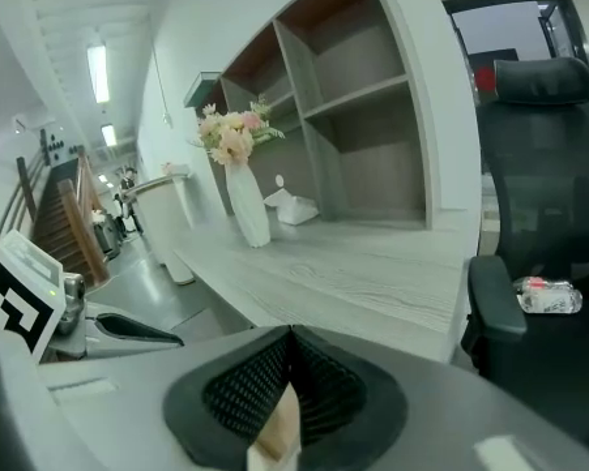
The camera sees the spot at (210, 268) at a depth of 40.9 cm.
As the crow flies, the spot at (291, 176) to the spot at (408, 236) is 48.7 cm.
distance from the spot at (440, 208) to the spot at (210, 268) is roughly 53.6 cm
